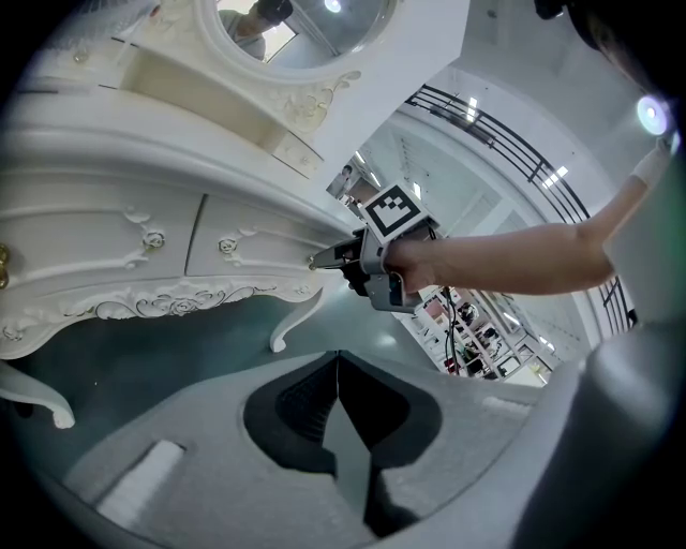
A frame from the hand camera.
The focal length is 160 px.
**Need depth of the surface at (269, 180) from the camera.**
5.8 inches

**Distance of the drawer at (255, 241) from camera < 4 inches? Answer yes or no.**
no

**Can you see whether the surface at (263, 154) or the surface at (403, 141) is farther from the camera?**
the surface at (403, 141)

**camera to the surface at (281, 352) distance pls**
32.8 inches

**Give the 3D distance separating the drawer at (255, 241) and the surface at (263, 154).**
10.0 inches

